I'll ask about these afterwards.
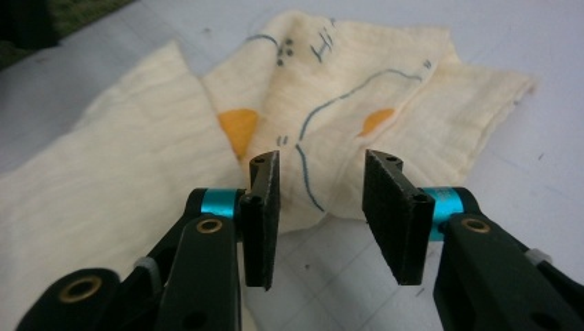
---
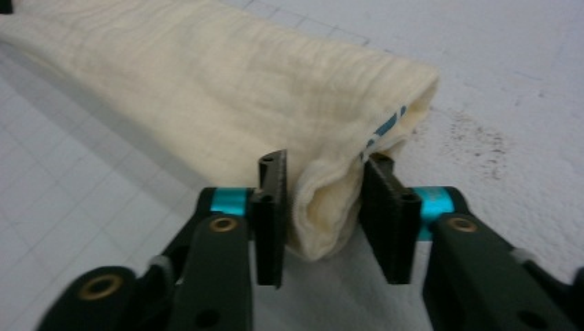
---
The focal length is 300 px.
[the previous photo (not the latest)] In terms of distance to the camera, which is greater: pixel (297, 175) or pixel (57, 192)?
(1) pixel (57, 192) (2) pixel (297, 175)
1

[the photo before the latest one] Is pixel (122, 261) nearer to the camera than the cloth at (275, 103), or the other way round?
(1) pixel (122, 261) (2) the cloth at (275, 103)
1

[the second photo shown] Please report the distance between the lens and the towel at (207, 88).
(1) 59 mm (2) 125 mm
2

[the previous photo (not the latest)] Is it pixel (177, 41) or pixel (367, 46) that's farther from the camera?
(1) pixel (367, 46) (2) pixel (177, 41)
2

